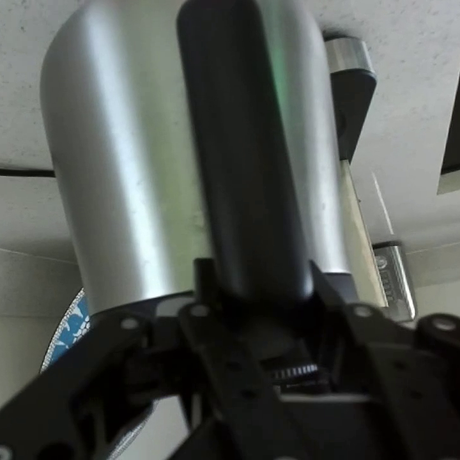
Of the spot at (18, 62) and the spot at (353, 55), the spot at (18, 62) is lower.
